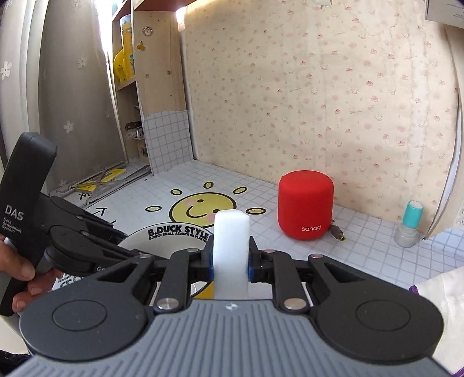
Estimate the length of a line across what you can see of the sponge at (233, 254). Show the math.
Actual span ≈ 1.6 cm
Edges: (213, 254), (248, 255)
Span in pixels = √((248 − 213)² + (255 − 254)²) = 35 px
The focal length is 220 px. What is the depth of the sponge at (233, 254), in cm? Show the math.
Depth = focal length × actual span ÷ span in pixels = 220 × 1.6 ÷ 35 = 10.1 cm
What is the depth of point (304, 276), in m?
0.08
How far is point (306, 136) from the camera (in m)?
0.35
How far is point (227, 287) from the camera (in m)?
0.10
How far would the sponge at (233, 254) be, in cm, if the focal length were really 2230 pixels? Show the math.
Depth = focal length × actual span ÷ span in pixels = 2230 × 1.6 ÷ 35 = 101.9 cm
